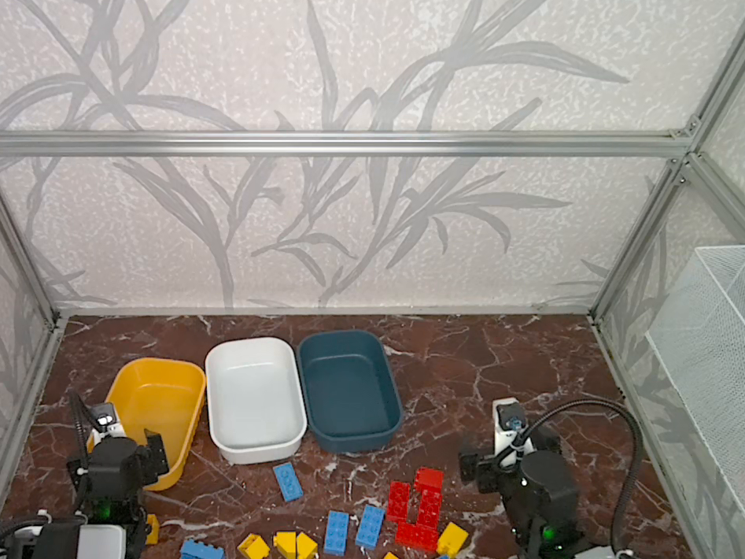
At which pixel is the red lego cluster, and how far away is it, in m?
(422, 534), 0.902 m
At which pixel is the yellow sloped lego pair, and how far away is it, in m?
(294, 546), 0.877 m
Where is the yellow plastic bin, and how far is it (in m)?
(157, 396), 1.105 m
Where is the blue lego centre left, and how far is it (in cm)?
(337, 523), 91.2 cm
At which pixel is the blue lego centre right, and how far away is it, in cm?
(368, 531), 91.0 cm
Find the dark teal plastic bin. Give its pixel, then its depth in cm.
(350, 383), 109.4 cm
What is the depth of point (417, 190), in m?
1.06
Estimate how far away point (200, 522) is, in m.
0.93
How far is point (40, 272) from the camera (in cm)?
117.9
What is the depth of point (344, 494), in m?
0.96
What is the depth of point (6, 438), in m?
1.09
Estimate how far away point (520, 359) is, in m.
1.16
